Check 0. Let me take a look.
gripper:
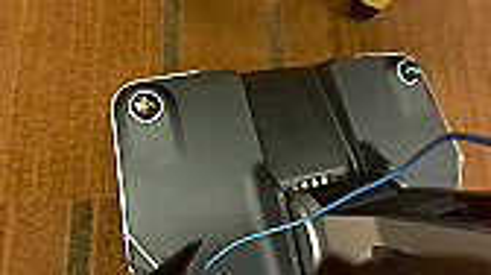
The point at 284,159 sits 18.9 in from the camera.
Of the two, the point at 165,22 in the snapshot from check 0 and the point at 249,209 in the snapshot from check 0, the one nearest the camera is the point at 249,209 in the snapshot from check 0.
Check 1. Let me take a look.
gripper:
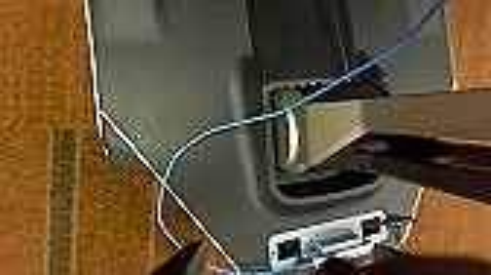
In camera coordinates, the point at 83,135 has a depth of 24.8 in.
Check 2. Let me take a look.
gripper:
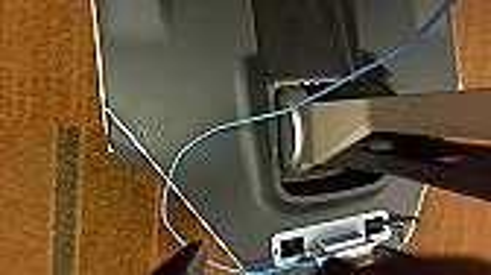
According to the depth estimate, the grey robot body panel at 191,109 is 15.5 in from the camera.
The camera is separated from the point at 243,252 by 15.4 in.
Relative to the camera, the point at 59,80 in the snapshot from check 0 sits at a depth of 26.6 in.
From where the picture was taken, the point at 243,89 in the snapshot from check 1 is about 15.7 in away.
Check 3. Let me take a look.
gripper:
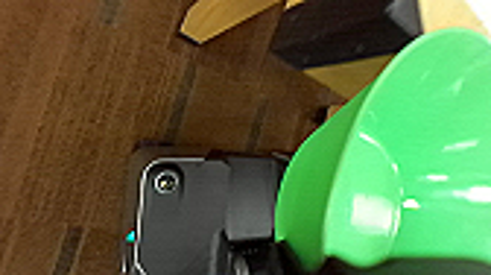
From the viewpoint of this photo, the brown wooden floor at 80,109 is 31.8 in away.
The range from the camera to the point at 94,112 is 32.5 in.
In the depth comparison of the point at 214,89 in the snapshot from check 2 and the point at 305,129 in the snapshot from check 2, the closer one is the point at 305,129 in the snapshot from check 2.
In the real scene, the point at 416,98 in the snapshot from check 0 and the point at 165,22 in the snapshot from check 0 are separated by 26.7 in, point to point.
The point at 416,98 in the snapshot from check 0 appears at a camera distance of 22.2 in.
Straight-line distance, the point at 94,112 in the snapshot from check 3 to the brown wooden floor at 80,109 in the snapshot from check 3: 1.6 in.
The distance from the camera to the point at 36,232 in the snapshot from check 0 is 24.3 in.
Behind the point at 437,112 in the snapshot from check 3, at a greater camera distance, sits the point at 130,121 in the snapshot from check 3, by 27.3 in.
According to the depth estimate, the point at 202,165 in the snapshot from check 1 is 15.2 in from the camera.
